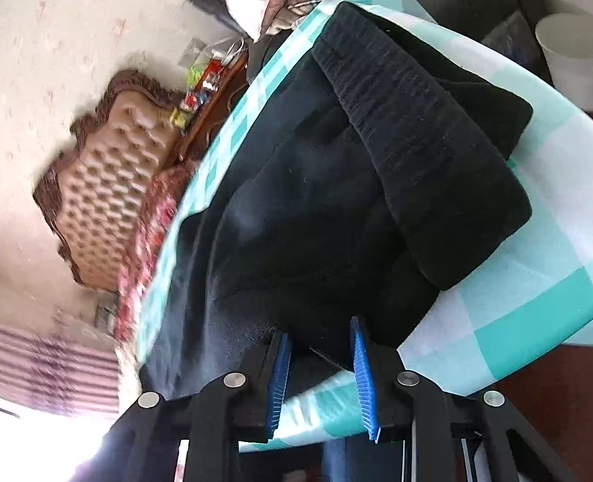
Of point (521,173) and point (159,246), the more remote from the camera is point (159,246).
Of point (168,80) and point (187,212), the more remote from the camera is point (168,80).
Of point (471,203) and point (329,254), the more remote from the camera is point (329,254).
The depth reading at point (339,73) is 5.8in.
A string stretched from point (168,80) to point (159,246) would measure 33.8in.
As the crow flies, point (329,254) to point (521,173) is 3.8in.
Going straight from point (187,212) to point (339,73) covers 19.1in.
